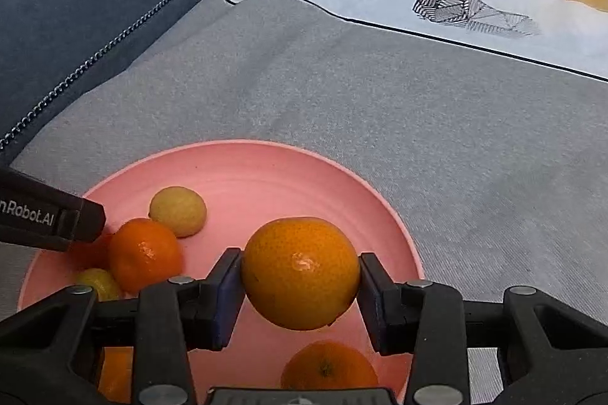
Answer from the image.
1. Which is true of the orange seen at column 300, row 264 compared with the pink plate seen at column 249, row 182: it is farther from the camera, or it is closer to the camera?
closer
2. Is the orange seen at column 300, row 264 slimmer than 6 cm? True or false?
true
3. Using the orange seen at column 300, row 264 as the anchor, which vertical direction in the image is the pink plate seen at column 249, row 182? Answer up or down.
up
